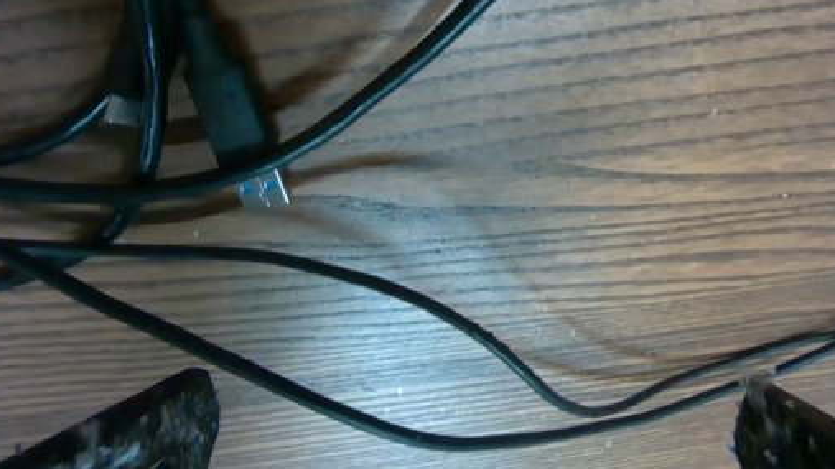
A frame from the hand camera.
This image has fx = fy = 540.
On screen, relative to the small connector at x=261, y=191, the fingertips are lower.
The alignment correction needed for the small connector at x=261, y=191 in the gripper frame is 5.7 cm to the left and 1.7 cm up.
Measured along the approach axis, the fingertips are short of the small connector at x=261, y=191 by 5.6 cm.
